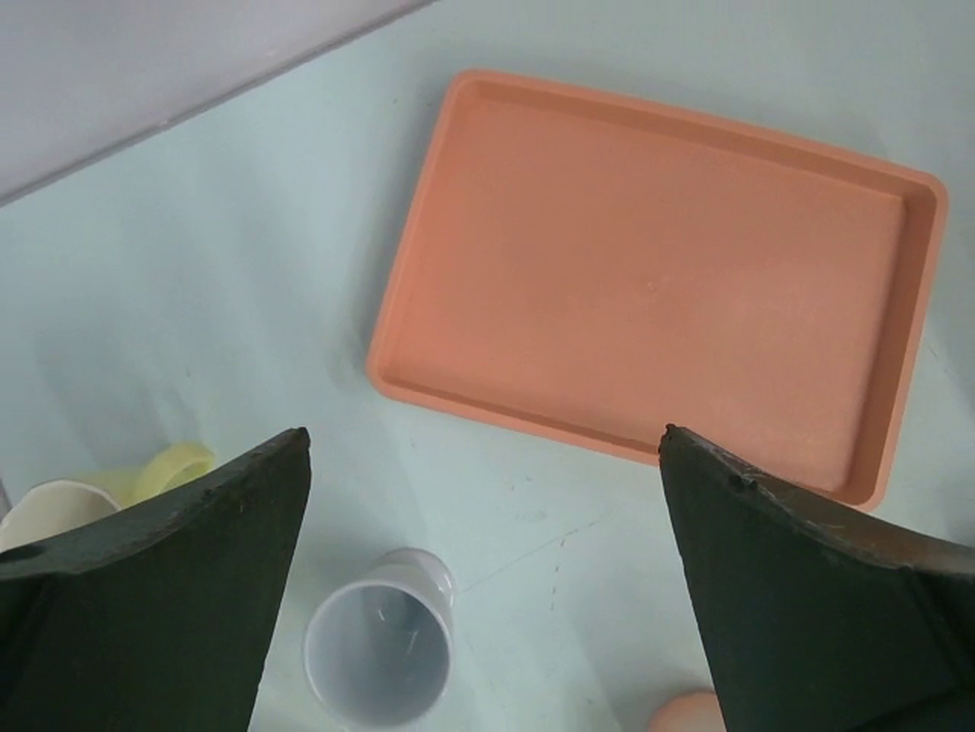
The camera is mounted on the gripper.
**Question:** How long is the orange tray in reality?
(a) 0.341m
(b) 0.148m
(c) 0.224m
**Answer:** a

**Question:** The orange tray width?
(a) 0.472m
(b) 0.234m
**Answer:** b

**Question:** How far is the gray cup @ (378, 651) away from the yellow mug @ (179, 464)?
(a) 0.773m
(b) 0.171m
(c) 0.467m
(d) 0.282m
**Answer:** b

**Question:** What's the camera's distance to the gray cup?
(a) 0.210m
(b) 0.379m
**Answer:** b

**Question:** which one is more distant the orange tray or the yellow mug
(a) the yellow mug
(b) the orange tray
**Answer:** b

